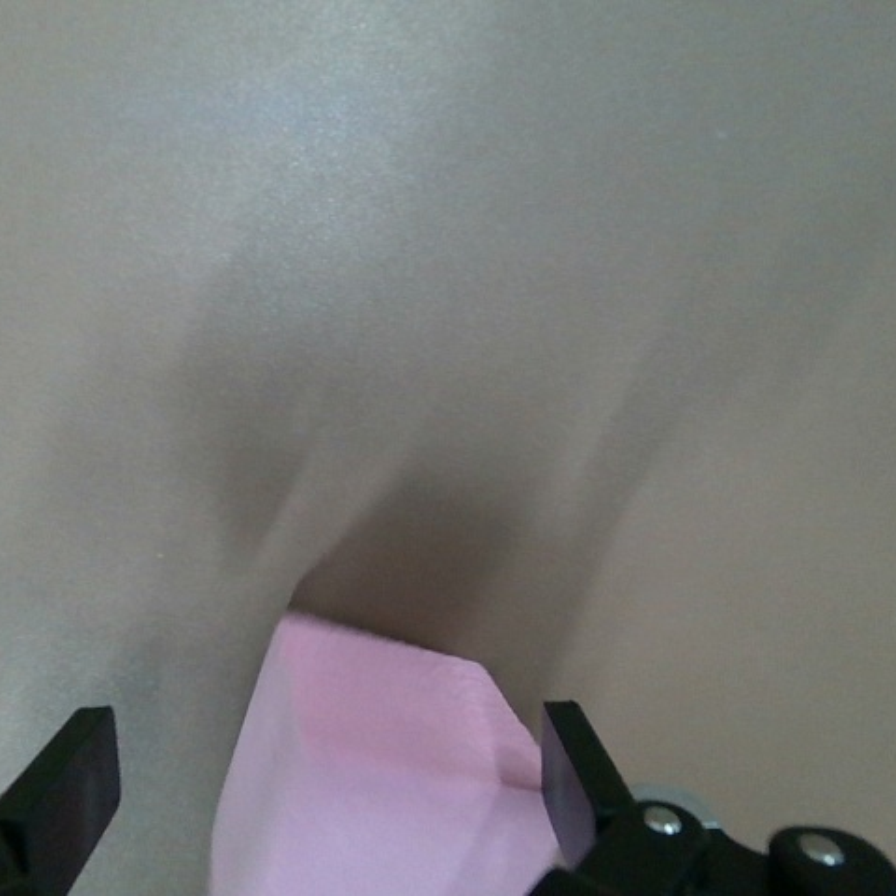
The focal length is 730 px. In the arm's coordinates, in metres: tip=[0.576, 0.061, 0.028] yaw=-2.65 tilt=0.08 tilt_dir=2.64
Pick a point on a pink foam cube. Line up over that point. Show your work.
Pink foam cube: at (376, 773)
Where the gripper would land: (332, 713)
Gap right in the picture ≈ 0.009 m
Gap up in the picture ≈ 0.006 m (as if seen from straight overhead; perspective puts the point's pixel below the landing spot)
Picture right, in the arm's axes = (cos(yaw), sin(yaw)) = (cos(-2.65), sin(-2.65)) = (-0.882, -0.472)
Picture up, in the arm's axes = (-sin(yaw), cos(yaw)) = (0.472, -0.882)
Move = gap right * picture right + gap up * picture up = 0.009 * (-0.882, -0.472) + 0.006 * (0.472, -0.882) = (-0.005, -0.010) m
Target = tip + move = (0.576, 0.061) + (-0.005, -0.010) = (0.571, 0.051) m
Length of the move = sqrt((-0.005)^2 + (-0.010)^2) = 0.011 m
Already lined up (within 0.02 m)? 0.011 < 0.02, so yes
